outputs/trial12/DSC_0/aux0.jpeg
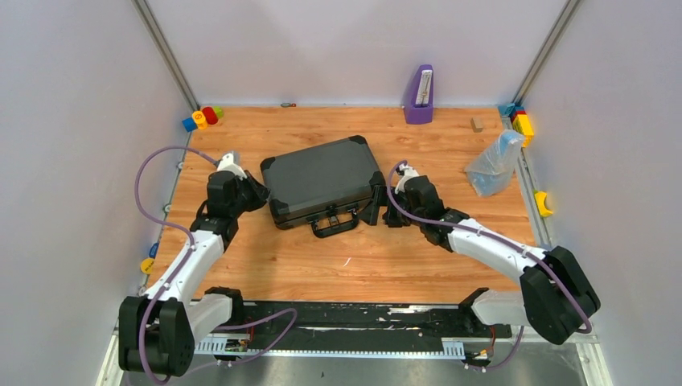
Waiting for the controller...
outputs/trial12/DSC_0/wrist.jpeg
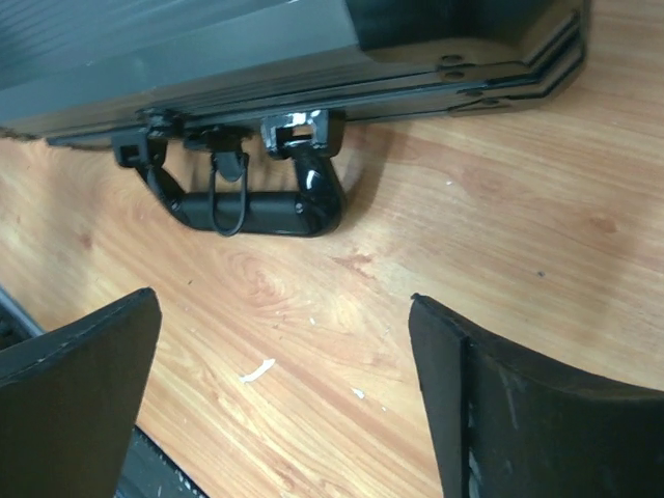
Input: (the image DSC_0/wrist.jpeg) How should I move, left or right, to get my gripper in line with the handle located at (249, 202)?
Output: Left
